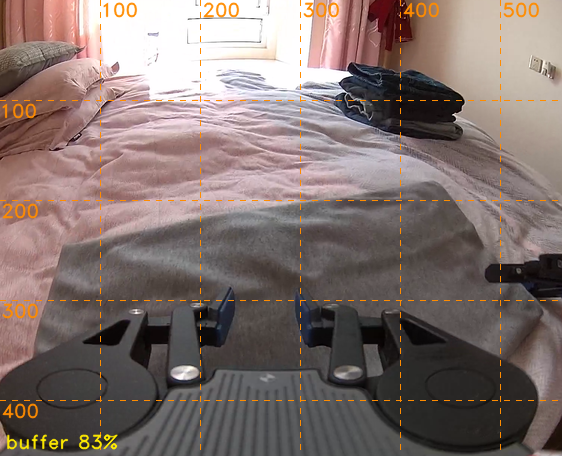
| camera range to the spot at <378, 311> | 19 cm |
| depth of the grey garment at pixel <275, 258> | 22 cm |
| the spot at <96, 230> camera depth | 27 cm |
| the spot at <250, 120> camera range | 57 cm |
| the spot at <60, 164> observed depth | 38 cm |
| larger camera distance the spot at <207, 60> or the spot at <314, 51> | the spot at <207, 60> |
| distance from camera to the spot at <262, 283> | 20 cm |
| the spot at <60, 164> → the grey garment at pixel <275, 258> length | 45 cm |
